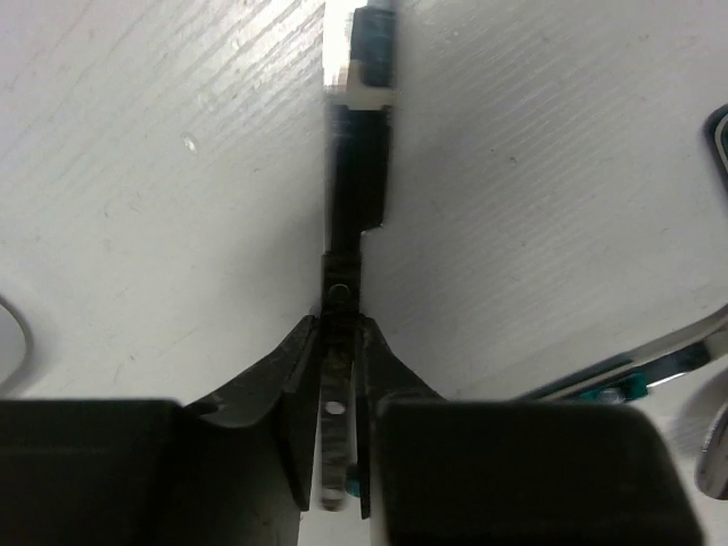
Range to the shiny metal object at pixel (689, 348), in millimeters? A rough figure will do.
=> 143
